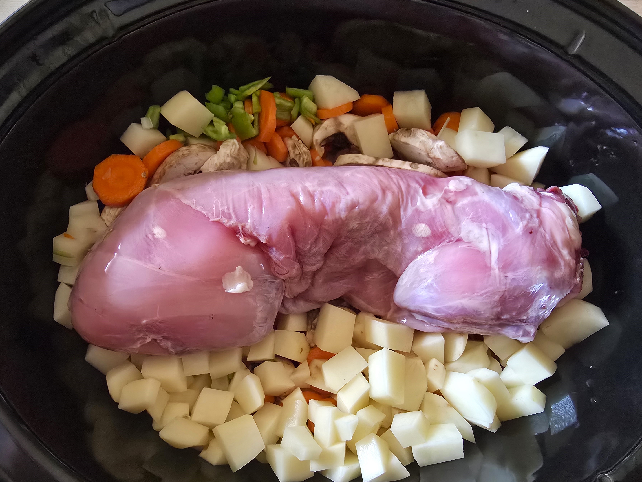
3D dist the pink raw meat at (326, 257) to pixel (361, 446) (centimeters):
10
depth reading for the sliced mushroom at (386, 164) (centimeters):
35
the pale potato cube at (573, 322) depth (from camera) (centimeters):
34
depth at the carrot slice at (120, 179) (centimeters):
34
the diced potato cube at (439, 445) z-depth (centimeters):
32
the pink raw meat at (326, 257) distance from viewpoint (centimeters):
33
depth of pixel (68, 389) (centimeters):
31
